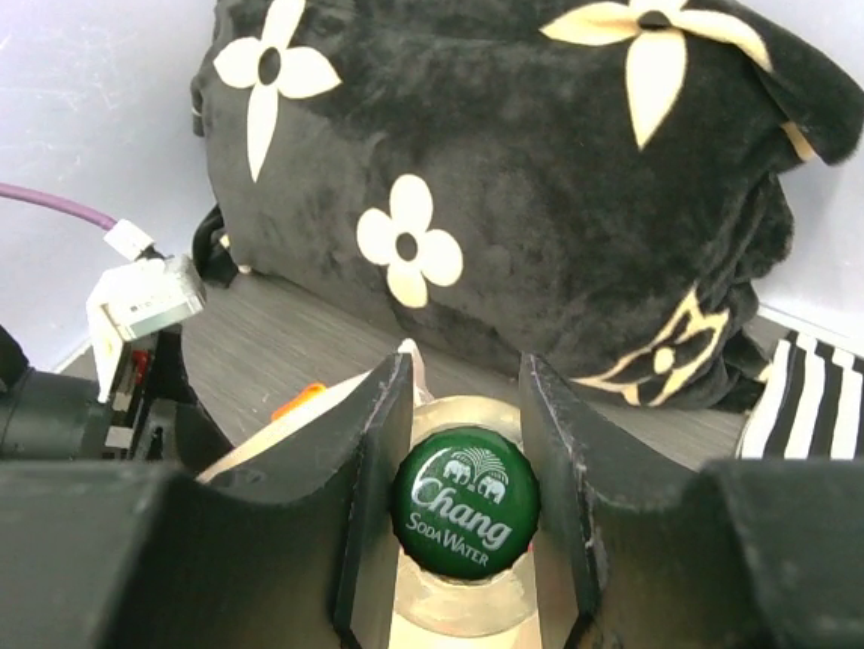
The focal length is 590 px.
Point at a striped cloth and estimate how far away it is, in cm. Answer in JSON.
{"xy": [833, 403], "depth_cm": 57.7}
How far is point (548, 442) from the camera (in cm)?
8.9
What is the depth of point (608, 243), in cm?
44.4
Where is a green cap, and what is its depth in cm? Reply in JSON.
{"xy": [468, 492], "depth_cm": 9.8}
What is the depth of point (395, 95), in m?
0.492
